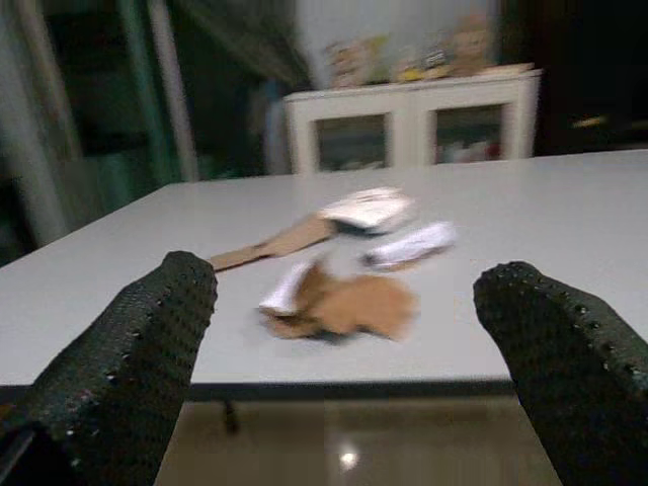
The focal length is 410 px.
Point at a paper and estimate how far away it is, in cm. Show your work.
Position in the image: (435, 237)
Endpoints: (406, 236), (415, 259)
Span in pixels = √((415 − 406)² + (259 − 236)²) = 25 px
Physical span ≈ 2.4 cm
Distance = focal length × physical span / span in pixels = 410 × 2.4 / 25 = 39.4 cm
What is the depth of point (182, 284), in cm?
8.4
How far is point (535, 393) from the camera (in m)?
0.08
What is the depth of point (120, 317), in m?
0.07
